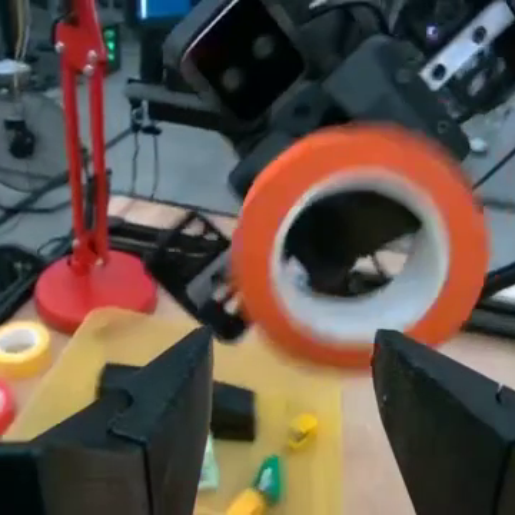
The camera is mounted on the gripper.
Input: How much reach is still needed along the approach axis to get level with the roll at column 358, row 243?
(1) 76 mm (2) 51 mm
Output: 2
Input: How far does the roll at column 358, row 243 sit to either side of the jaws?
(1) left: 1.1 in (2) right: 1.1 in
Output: 2
